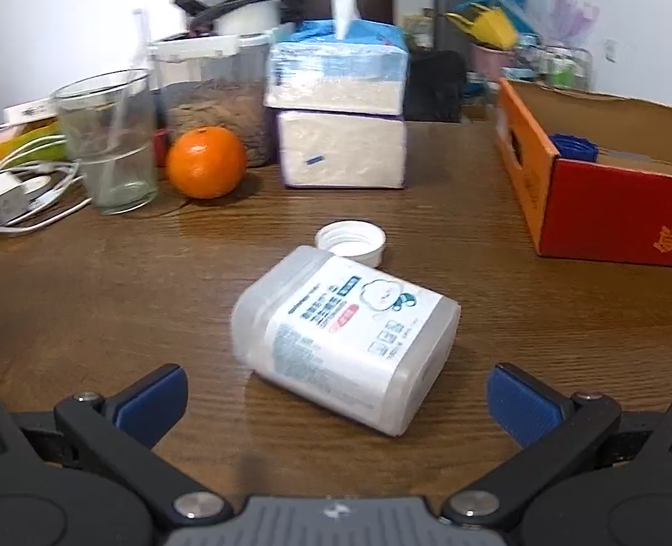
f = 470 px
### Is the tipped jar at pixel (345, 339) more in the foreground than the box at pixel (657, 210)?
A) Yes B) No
A

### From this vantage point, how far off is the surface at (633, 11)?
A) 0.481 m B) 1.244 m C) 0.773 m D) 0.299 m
B

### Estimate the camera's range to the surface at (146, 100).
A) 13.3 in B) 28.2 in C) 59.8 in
A

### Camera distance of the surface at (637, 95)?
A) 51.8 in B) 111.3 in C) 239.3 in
A

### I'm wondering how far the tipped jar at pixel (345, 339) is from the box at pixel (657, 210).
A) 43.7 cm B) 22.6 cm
B

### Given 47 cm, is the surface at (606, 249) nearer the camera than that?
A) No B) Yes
B

